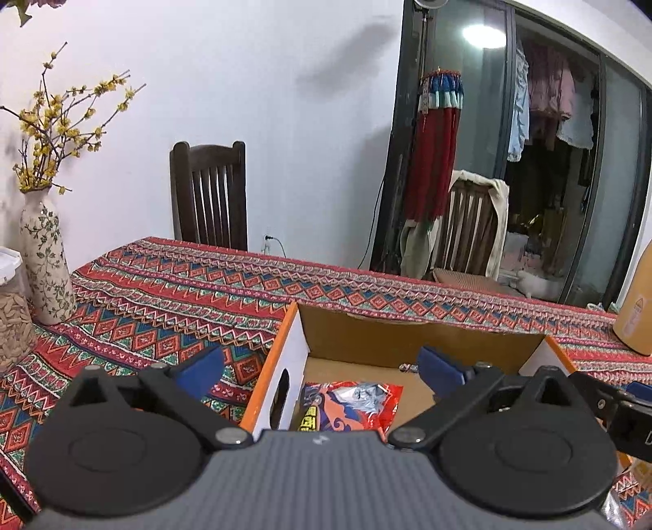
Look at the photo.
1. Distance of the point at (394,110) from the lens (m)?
1.5 m
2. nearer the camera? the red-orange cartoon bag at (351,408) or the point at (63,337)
the red-orange cartoon bag at (351,408)
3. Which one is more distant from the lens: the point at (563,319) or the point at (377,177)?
the point at (377,177)
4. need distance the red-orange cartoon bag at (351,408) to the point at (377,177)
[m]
1.7 m
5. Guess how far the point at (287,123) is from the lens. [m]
1.6 m
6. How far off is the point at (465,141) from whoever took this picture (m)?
1.7 m
